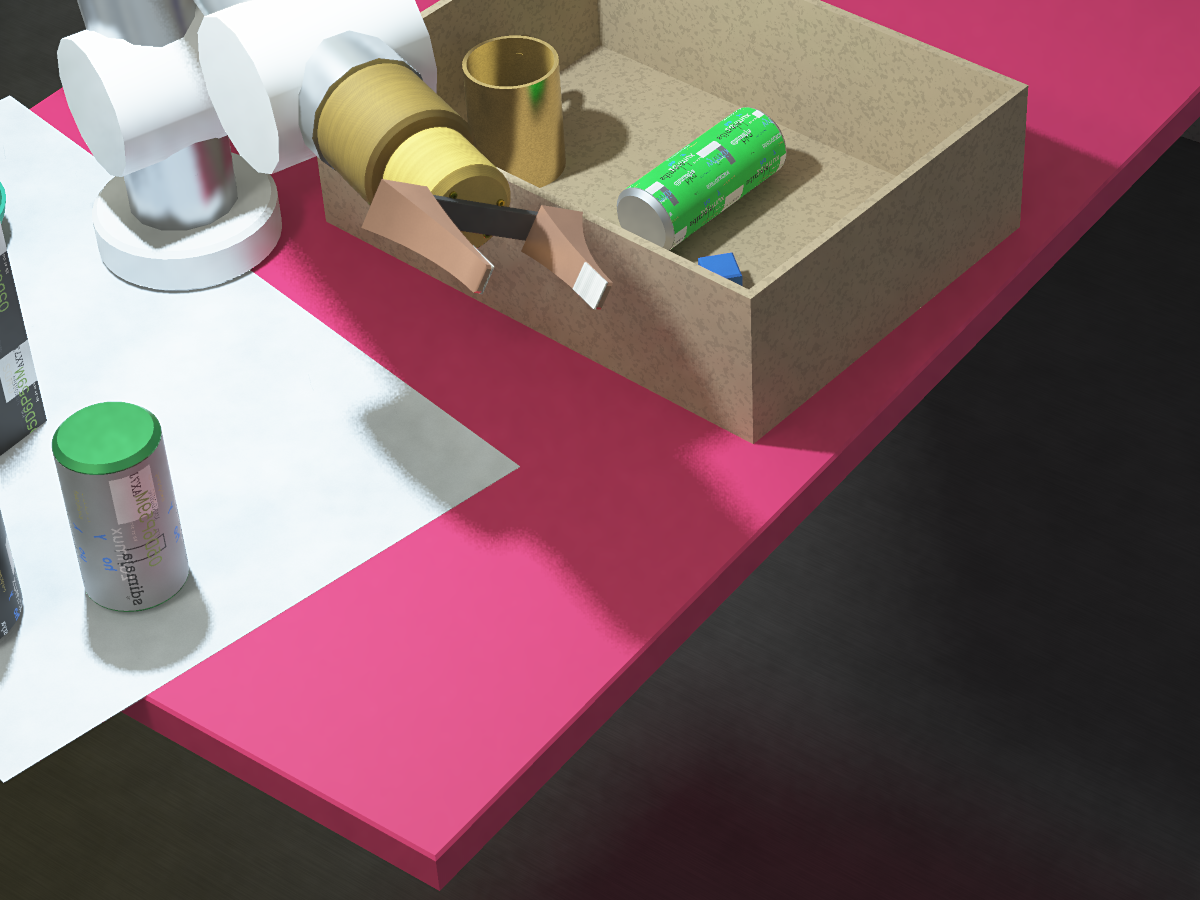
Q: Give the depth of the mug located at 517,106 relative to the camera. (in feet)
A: 6.6
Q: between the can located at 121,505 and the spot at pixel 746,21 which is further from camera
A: spot at pixel 746,21
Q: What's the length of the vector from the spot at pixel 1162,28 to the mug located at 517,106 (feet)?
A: 1.7
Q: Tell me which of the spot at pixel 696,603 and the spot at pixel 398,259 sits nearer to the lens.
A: spot at pixel 696,603
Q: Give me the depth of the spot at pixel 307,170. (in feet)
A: 6.9
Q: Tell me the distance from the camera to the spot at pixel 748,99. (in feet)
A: 6.9
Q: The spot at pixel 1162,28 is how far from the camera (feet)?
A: 7.1
